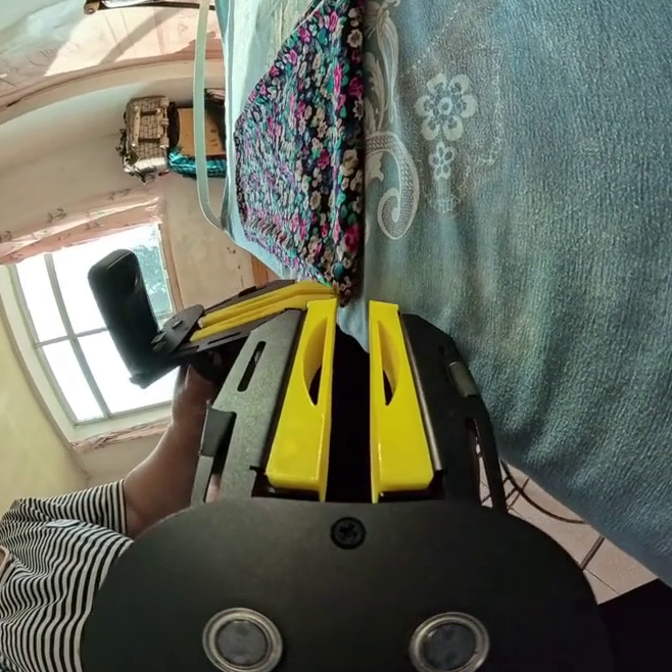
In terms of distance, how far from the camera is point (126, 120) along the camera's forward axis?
4.317 feet

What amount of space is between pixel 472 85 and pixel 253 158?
0.326 meters

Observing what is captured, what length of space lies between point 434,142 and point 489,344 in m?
0.099

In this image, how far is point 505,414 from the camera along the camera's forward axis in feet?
0.357

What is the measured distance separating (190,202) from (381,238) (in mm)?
2854

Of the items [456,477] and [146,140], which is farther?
[146,140]

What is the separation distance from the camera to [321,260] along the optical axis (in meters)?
0.223

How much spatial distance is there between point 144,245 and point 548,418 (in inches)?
124.47

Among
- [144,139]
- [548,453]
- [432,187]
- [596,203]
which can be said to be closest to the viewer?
[596,203]

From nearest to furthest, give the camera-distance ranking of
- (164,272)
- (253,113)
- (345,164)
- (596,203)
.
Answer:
1. (596,203)
2. (345,164)
3. (253,113)
4. (164,272)

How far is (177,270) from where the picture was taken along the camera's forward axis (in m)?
2.574

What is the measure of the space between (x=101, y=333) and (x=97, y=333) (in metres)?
0.087

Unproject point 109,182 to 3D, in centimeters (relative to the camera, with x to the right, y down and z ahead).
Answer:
(-208.0, -132.8, 188.6)

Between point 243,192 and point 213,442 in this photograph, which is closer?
point 213,442

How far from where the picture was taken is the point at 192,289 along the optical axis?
274.2cm

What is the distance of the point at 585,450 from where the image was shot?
0.245 feet

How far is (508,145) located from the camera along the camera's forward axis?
8.1 centimetres

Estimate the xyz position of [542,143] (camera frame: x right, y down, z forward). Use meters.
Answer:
(0.071, -0.065, 0.068)

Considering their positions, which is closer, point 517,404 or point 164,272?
point 517,404

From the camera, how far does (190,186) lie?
226.6 centimetres

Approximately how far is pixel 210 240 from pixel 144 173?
3.224ft

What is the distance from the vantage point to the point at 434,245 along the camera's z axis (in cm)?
13.2

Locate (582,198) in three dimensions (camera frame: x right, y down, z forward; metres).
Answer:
(0.078, -0.042, 0.062)
